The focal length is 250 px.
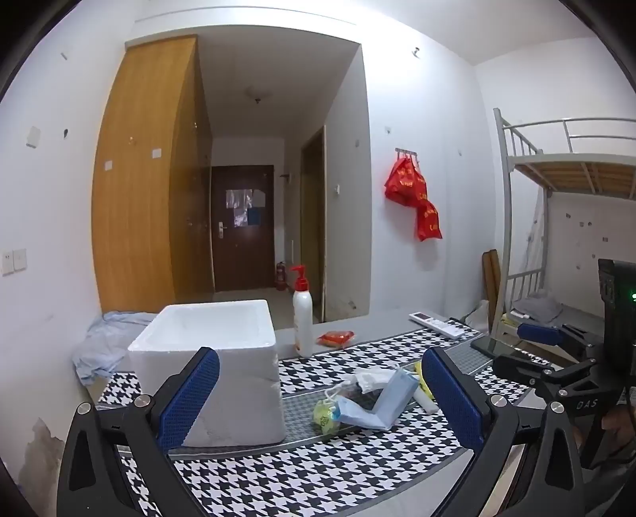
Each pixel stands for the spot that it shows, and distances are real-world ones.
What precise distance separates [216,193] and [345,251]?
2655 mm

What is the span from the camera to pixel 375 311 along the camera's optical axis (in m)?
1.683

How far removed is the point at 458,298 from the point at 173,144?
2.544m

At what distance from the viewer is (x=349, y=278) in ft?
6.304

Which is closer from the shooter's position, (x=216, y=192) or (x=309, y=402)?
(x=309, y=402)

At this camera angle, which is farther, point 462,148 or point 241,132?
point 241,132

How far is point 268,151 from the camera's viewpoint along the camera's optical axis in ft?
11.939

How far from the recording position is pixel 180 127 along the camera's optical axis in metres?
1.244

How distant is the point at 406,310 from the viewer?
795mm

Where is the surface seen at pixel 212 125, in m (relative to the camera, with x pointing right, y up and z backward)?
(-1.543, 2.183, -2.794)

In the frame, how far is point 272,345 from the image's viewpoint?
251 millimetres

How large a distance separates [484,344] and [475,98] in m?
2.718

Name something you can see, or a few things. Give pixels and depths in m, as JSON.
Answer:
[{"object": "foam box", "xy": [240, 387], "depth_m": 0.251}]

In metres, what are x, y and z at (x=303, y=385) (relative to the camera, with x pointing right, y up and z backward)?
(-0.029, -0.201, -0.421)

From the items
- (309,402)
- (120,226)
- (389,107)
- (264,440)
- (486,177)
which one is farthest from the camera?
(486,177)

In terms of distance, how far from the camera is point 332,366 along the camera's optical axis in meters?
0.486

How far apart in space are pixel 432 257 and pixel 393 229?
0.455 meters

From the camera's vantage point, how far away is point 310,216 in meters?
2.946
